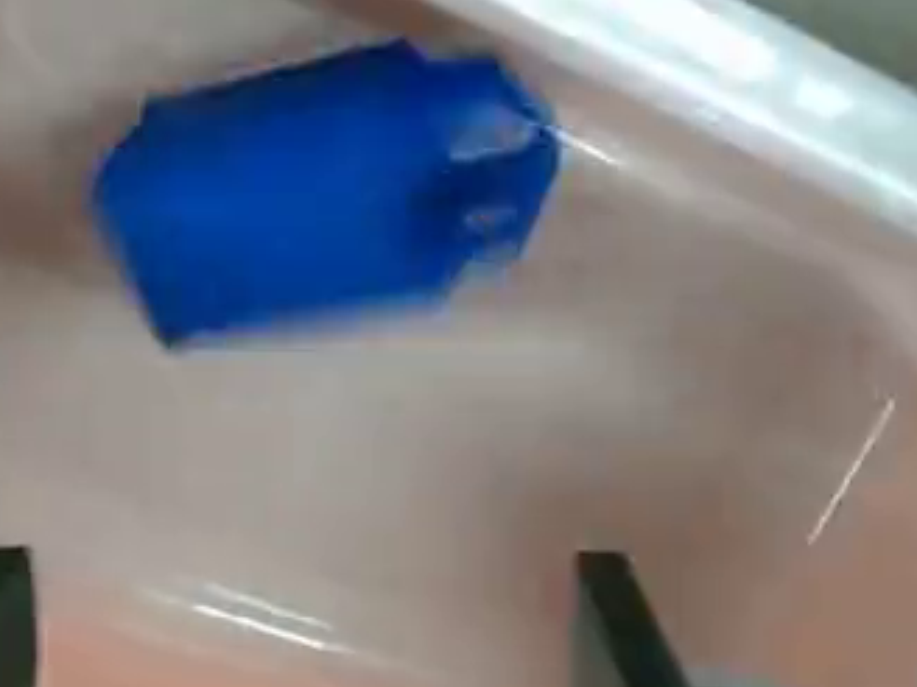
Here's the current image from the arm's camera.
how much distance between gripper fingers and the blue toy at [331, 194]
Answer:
0.107 m.
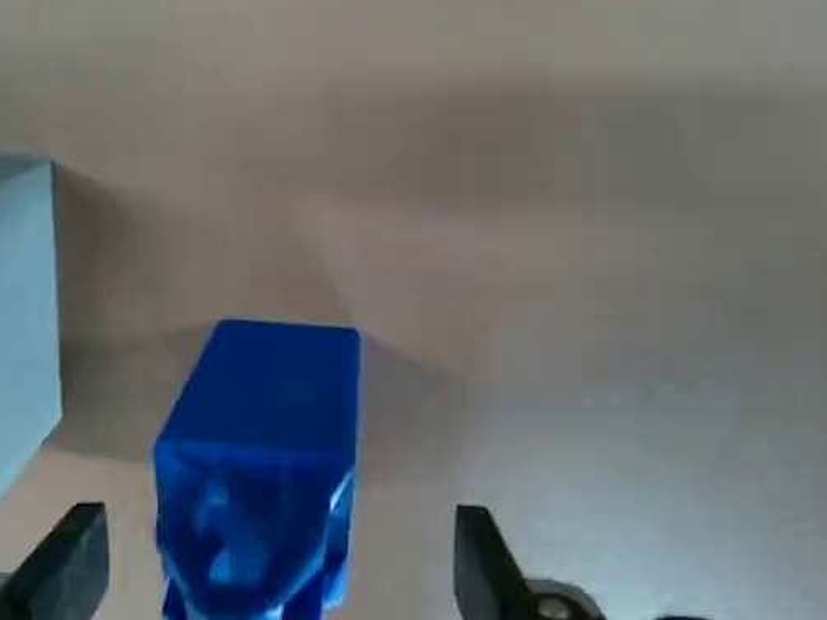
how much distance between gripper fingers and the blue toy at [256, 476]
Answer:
0.026 m.
